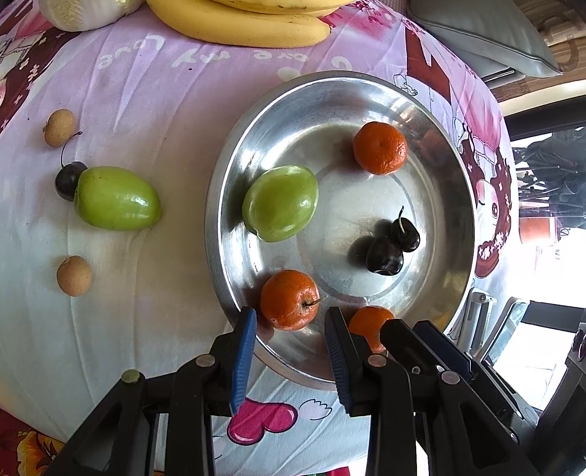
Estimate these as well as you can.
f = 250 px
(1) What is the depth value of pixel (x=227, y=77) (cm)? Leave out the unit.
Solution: 15.3
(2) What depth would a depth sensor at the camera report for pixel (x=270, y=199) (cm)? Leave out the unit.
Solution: 13.2
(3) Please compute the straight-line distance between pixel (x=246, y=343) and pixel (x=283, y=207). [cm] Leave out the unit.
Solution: 7.3
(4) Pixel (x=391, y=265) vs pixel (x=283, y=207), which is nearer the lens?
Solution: pixel (x=283, y=207)
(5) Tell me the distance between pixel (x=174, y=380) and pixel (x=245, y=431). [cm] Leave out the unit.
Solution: 13.7
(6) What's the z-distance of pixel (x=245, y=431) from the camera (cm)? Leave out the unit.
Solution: 14.7
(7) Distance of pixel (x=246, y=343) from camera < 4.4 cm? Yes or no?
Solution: no
